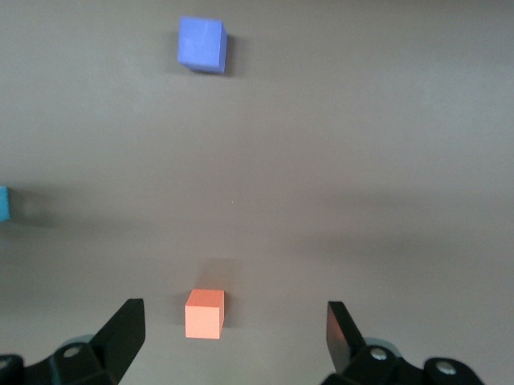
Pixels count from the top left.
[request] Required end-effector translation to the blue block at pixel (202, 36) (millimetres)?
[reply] left: 66 millimetres, up: 249 millimetres, forward: 305 millimetres
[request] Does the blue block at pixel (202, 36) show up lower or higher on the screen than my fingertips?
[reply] higher
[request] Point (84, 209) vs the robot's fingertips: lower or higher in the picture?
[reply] higher
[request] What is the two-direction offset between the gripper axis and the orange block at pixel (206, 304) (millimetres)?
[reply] left: 79 millimetres, down: 179 millimetres
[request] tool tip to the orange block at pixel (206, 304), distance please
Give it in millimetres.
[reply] 414 millimetres
